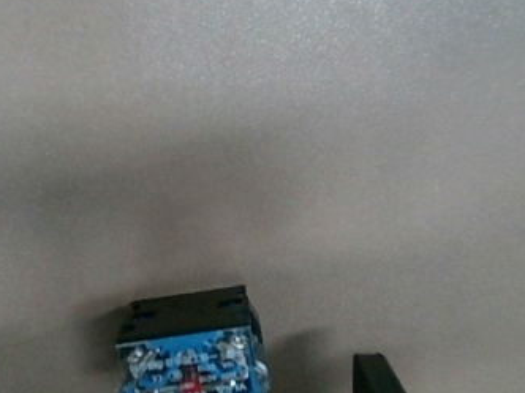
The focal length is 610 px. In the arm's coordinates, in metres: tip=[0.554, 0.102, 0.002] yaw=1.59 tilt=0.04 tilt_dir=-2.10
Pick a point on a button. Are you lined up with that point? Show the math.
Button: pixel (187, 389)
Spot straight below the gripper: (173, 366)
Error right in the image ~ 0.005 m
Error up in the image ~ 0.002 m
Image right, in the arm's axes = (cos(yaw), sin(yaw)) = (cos(1.59), sin(1.59)) = (-0.019, 1.000)
Image up, in the arm's axes = (-sin(yaw), cos(yaw)) = (-1.000, -0.019)
Move = error right * image right + error up * image up = 0.005 * (-0.019, 1.000) + 0.002 * (-1.000, -0.019) = (-0.002, 0.005) m
New position = tip + move = (0.554, 0.102) + (-0.002, 0.005) = (0.552, 0.107) m
Length of the move = sqrt((-0.002)**2 + 0.005**2) = 0.005 m
Lined up (within 0.02 m)? 0.005 < 0.02, so yes
